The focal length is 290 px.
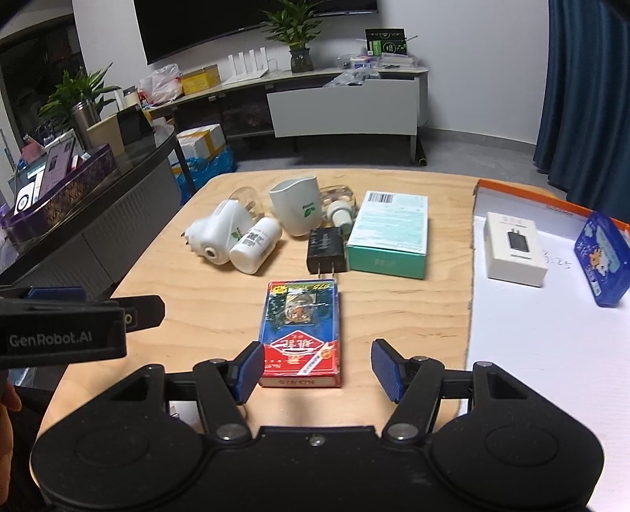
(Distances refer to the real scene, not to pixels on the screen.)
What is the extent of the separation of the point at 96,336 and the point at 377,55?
154.3 cm

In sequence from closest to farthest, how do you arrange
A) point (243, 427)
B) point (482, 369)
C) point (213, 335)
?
point (243, 427) → point (482, 369) → point (213, 335)

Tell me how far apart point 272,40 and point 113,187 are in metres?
1.326

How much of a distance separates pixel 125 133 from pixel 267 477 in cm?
88.4

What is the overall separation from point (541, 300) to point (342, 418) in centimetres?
20.6

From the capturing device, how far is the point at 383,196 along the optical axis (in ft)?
0.996

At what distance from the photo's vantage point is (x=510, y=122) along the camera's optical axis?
121.7cm

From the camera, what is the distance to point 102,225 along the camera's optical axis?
1.566ft

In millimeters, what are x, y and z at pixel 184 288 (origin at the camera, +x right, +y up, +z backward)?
(-140, -13, -287)

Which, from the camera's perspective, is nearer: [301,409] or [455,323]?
[301,409]

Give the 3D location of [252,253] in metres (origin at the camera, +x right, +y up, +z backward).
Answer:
(-0.061, 0.022, -0.269)

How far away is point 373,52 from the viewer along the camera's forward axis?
1.104m

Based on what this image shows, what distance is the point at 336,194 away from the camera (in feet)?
1.068

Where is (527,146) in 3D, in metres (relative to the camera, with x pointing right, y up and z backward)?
(1.221, 0.760, -1.267)

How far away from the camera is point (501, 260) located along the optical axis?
0.737 feet

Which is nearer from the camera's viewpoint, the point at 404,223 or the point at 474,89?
the point at 404,223

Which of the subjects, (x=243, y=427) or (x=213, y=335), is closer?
(x=243, y=427)

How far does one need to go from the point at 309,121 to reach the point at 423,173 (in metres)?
0.869

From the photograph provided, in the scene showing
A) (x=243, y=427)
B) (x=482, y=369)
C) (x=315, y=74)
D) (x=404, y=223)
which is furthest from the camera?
(x=315, y=74)

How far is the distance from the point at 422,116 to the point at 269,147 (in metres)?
0.865

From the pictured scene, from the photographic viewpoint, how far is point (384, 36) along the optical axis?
1020 millimetres

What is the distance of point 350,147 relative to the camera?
141.3cm

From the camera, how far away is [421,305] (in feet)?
0.774
